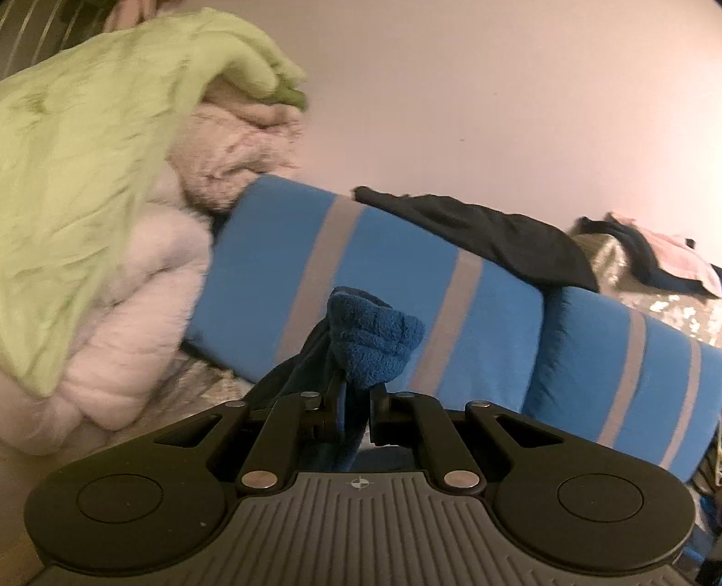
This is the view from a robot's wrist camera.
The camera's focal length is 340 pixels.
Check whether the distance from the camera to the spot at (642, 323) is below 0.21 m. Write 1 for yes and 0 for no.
0

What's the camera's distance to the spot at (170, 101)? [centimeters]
Relative to the camera, the spot at (170, 101) sits at a depth of 25 cm.

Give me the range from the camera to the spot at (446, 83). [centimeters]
The camera sees the spot at (446, 83) at a depth of 72 cm.

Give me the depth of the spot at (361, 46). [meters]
The distance from the camera to the spot at (361, 46) is 0.73 m.

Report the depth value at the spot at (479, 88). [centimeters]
Seen from the camera, the spot at (479, 88) lies at a depth of 70 cm.

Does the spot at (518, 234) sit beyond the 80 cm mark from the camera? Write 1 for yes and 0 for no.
0

